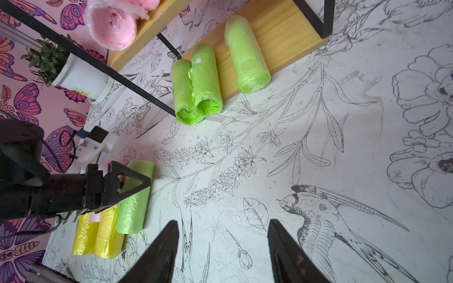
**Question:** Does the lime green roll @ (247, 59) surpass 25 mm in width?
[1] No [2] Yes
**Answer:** 2

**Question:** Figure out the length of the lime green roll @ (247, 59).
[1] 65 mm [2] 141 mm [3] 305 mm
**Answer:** 2

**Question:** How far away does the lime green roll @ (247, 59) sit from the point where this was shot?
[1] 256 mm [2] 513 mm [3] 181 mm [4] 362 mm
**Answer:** 1

